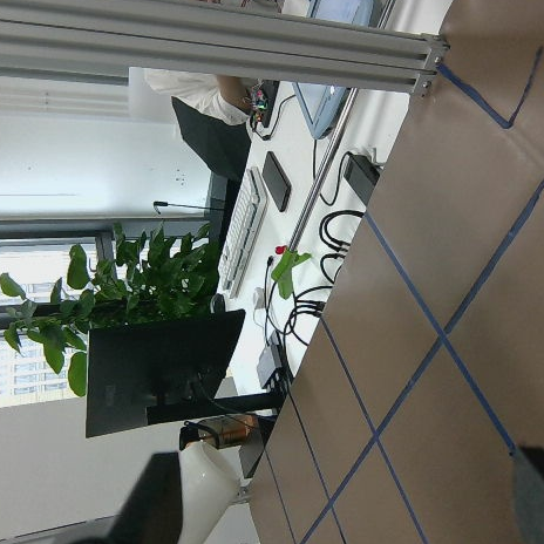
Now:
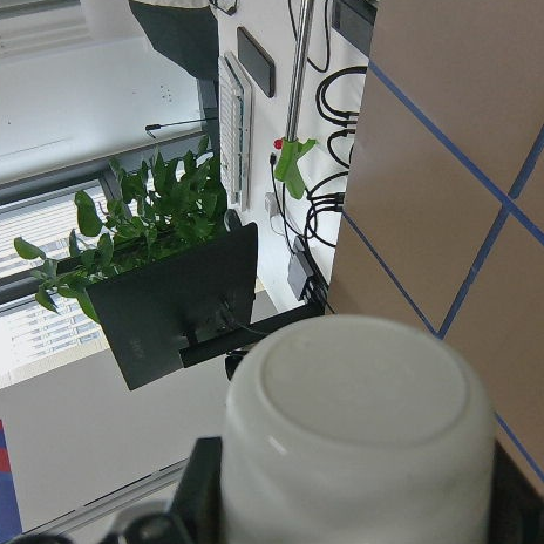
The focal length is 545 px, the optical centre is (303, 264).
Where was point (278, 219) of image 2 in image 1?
[261, 313]
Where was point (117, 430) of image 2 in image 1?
[46, 484]
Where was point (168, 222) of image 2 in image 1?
[151, 292]
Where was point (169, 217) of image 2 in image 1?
[153, 288]
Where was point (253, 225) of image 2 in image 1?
[242, 312]
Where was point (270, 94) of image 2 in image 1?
[281, 209]
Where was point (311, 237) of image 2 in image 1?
[288, 333]
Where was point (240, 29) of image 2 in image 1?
[270, 153]
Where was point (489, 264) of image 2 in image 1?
[423, 379]
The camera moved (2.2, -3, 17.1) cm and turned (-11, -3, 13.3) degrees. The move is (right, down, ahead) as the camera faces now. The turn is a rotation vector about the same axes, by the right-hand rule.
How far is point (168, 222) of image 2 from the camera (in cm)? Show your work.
Match in image 1: (151, 292)
Lens distortion: small
Without the rotation = (151, 292) rotated by (11, 3, -13.3) degrees = (179, 219)
Disparity in x = 179 - 168 = 11 px
Pixels from centre = 179 - 303 = -124 px
Depth = (focal length * move right - pixels from centre * move ahead) / disparity = (545 * 2.2 - (-124) * 17.1) / 11 = (1199 - (-2120.4)) / 11 = 3319.4 / 11 = 301.8 cm
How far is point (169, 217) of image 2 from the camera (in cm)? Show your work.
Match in image 1: (153, 288)
Lens distortion: small
Without the rotation = (153, 288) rotated by (11, 3, -13.3) degrees = (180, 215)
Disparity in x = 180 - 169 = 11 px
Pixels from centre = 180 - 303 = -123 px
Depth = (focal length * move right - pixels from centre * move ahead) / disparity = (545 * 2.2 - (-123) * 17.1) / 11 = (1199 - (-2103.3)) / 11 = 3302.3 / 11 = 300.2 cm
